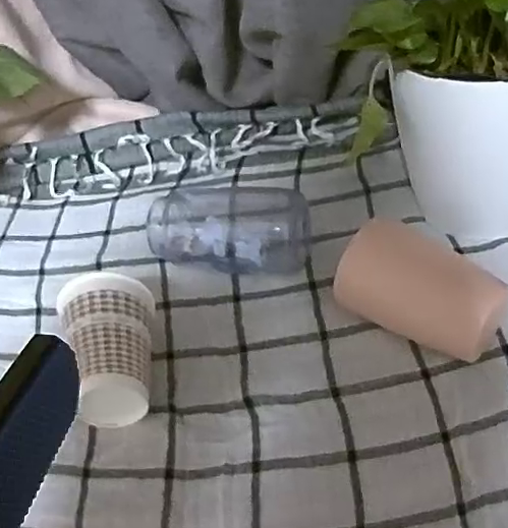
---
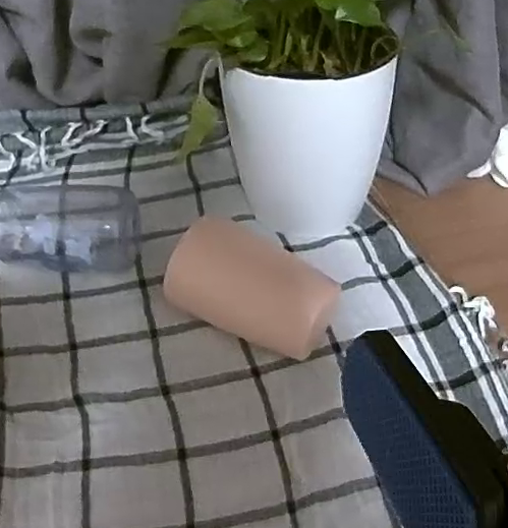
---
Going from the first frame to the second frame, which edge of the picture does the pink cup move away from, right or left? right
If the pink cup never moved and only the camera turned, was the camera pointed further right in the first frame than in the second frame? no
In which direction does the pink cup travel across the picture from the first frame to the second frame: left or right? left
